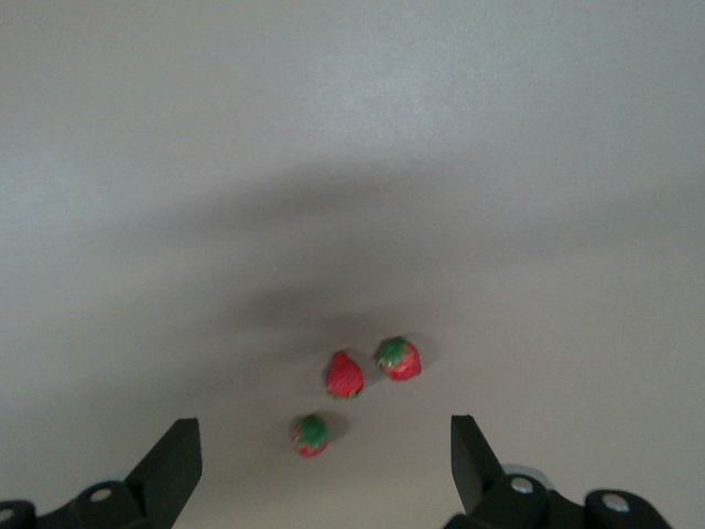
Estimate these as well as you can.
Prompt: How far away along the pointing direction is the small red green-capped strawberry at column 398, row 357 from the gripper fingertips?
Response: Still 16.8 centimeters.

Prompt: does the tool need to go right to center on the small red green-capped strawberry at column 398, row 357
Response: Yes.

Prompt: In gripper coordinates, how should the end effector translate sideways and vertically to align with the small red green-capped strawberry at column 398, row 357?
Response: You'd move 4.6 centimeters to the right and 3.2 centimeters down.

